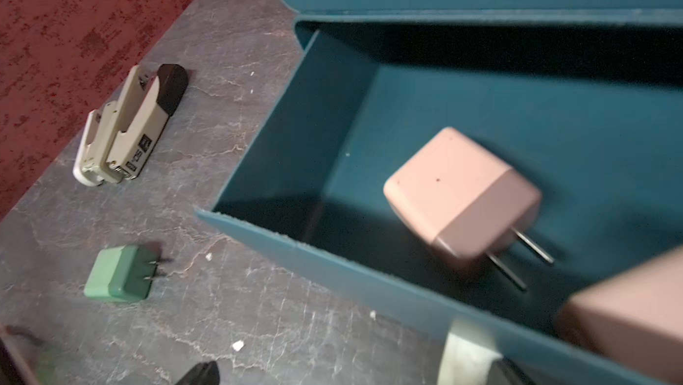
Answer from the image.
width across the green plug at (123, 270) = 5.1 cm
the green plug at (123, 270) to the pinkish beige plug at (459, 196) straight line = 27.8 cm
